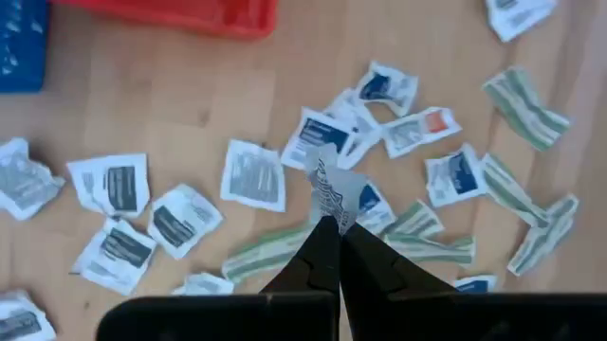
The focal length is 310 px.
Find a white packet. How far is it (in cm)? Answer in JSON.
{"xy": [186, 217], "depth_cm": 24.3}
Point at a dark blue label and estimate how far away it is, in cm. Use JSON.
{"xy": [460, 170], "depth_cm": 26.0}
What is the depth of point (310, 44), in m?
0.242
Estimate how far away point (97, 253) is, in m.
0.242
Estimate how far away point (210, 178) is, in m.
0.247
